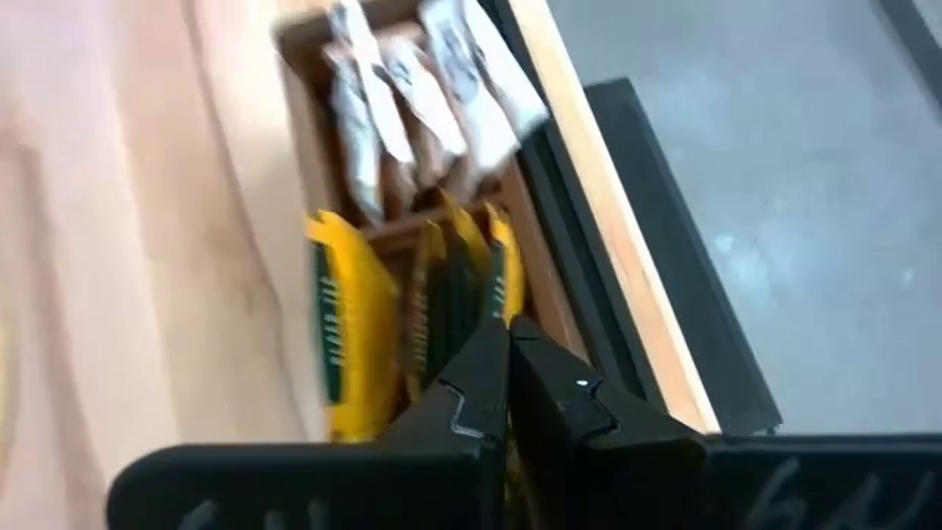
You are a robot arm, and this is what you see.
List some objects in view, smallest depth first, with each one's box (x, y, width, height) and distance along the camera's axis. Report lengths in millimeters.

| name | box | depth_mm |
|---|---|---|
| white sachet | [464, 0, 84, 140] | 146 |
| white sachet | [419, 0, 99, 203] | 148 |
| white sachet | [383, 37, 85, 151] | 150 |
| white sachet | [327, 53, 57, 172] | 152 |
| white sachet | [328, 0, 89, 209] | 156 |
| brown wooden box | [278, 0, 306, 358] | 189 |

